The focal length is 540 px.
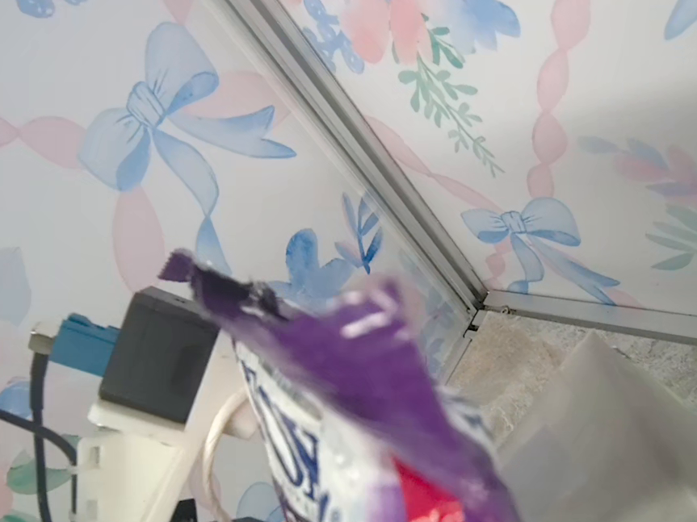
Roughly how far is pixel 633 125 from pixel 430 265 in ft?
1.05

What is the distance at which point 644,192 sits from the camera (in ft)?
1.37

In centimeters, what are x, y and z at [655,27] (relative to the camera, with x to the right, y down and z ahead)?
(18.4, -12.9, 32.7)

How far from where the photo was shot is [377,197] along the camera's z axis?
62.9 centimetres

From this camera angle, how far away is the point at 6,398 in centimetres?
43.6

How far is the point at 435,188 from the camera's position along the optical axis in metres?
0.60

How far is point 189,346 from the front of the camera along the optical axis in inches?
6.34

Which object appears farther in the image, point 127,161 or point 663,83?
point 127,161

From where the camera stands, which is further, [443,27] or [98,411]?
[443,27]

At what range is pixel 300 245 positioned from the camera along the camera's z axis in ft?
1.91

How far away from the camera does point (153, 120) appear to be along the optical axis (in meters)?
0.50

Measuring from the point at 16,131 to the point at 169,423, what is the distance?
368 mm

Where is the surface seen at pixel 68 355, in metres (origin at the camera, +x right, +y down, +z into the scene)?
(-0.080, 0.027, 0.164)

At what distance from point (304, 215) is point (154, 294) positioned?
42.3 cm

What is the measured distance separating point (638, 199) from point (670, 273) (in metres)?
0.08

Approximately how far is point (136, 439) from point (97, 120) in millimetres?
369

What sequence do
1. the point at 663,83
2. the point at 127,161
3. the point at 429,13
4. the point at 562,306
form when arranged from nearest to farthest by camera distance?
the point at 663,83 → the point at 429,13 → the point at 127,161 → the point at 562,306

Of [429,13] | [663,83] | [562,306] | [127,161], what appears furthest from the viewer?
[562,306]

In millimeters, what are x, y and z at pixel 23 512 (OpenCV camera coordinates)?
(-260, 193, 445)

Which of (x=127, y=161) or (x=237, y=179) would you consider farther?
(x=237, y=179)

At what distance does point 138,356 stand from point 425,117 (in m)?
0.41

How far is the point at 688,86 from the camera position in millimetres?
337

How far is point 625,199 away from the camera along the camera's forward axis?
1.424 ft
